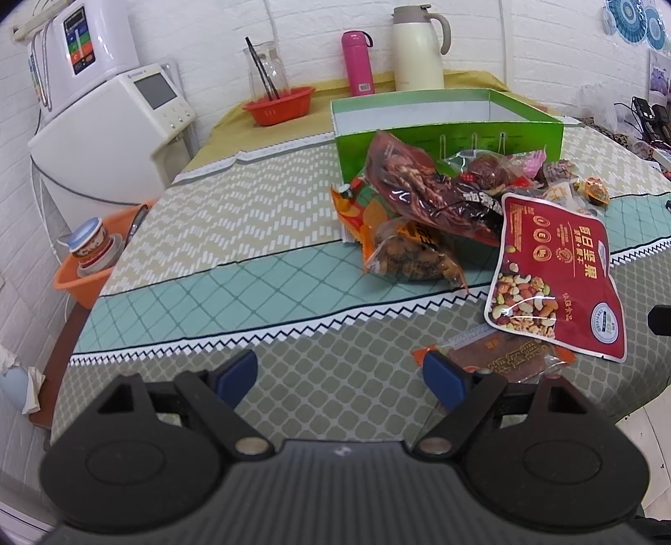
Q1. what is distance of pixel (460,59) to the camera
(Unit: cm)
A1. about 71.0 centimeters

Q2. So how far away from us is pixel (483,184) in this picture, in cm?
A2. about 22.6 centimeters

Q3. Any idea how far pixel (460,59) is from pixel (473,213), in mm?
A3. about 808 millimeters

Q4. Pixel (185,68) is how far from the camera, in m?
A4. about 0.645 meters

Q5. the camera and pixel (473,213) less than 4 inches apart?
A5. no

